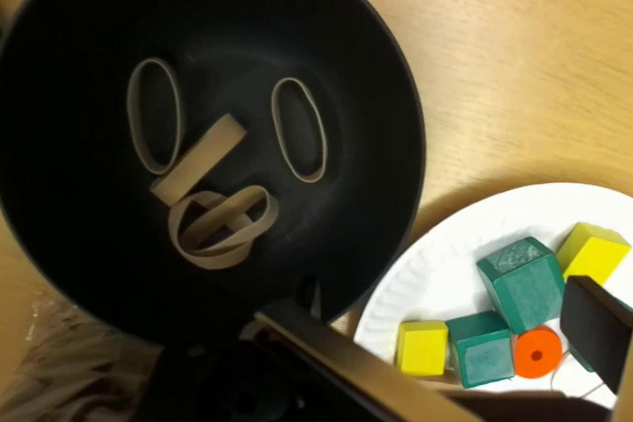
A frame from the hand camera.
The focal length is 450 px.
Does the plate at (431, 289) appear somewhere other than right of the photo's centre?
No.
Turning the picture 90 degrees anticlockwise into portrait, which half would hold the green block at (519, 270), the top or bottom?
Top.
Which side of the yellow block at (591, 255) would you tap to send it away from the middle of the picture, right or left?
Left.
